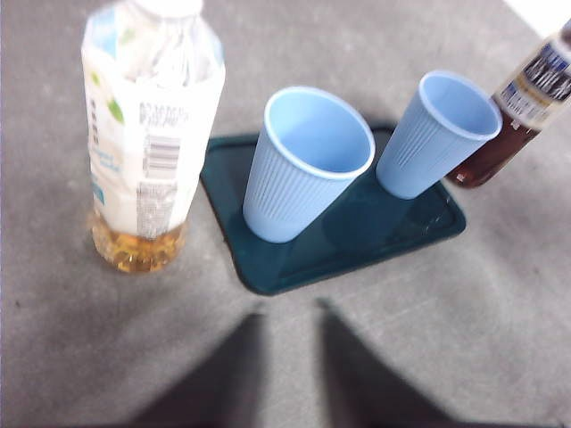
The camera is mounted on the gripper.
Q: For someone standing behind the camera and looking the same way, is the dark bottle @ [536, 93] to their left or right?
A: right
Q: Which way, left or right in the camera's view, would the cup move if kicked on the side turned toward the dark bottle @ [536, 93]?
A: left
